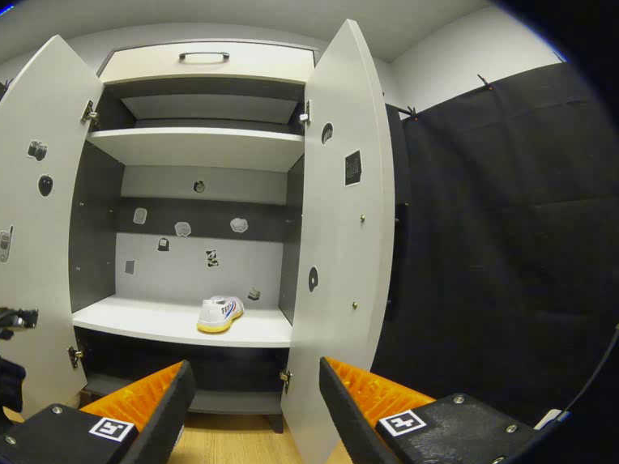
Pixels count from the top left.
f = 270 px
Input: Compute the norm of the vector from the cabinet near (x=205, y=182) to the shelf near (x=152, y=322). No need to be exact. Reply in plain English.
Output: I get 49 cm.
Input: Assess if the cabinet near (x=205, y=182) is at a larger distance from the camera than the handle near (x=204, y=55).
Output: Yep.
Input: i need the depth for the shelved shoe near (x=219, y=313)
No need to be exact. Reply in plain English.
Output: 49 cm, roughly.
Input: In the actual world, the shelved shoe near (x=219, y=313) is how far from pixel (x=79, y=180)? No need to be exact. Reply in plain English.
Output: Roughly 46 cm in a straight line.
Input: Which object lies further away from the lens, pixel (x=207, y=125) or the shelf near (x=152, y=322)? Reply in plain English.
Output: Pixel (x=207, y=125), by depth.
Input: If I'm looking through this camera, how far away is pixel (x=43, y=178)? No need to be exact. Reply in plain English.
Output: That's 25 cm.
